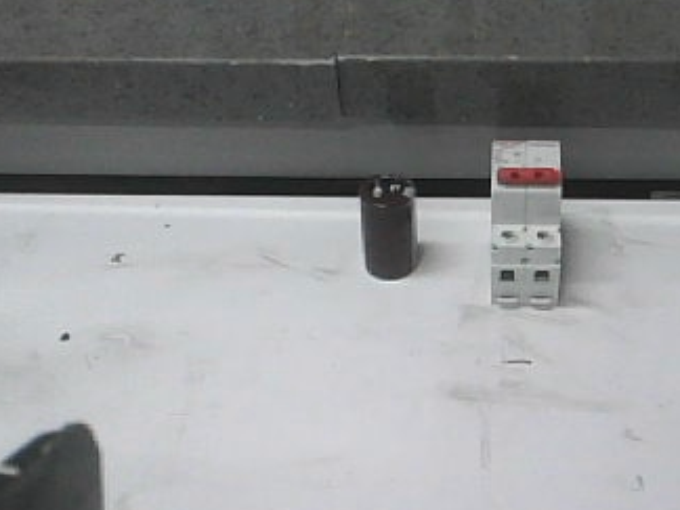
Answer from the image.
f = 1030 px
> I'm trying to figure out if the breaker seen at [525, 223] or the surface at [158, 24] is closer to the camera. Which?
The breaker seen at [525, 223] is nearer.
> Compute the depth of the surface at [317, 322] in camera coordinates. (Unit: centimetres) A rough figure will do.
That's 55 cm.
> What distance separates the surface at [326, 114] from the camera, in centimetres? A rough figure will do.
It's roughly 58 cm from the lens.
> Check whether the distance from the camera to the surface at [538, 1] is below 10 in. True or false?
False.
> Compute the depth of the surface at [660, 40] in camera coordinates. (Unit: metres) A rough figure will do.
Roughly 0.55 m from the viewpoint.
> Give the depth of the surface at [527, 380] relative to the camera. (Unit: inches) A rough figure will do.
Roughly 20 in.
